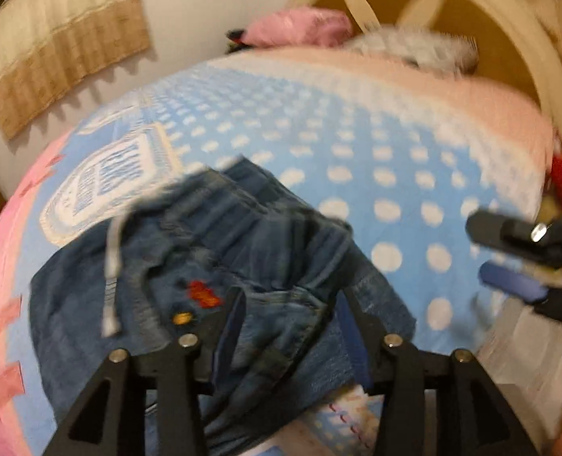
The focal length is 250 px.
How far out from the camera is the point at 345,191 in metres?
0.287

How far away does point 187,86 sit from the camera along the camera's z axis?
774mm

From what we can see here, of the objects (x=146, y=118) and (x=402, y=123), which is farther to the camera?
(x=146, y=118)

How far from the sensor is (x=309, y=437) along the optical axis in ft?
0.451

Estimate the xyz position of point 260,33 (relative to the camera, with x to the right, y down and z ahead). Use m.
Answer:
(-0.131, -1.128, 1.091)

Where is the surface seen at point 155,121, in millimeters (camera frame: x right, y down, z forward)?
(-339, -286, 553)

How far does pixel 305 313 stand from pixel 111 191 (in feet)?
1.332

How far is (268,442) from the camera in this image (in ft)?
0.445

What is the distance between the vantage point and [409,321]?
16.4 centimetres

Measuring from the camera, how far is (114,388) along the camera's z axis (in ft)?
0.157

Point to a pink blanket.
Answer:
(0, 263)

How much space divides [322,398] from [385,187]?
0.809 feet

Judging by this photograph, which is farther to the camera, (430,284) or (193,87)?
(193,87)

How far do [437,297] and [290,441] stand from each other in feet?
0.596

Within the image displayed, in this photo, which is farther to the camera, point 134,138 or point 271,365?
point 134,138

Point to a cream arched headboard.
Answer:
(538, 50)

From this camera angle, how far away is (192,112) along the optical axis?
0.539 meters

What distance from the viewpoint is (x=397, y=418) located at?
4.1cm

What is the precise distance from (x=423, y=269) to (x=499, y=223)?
0.425 feet
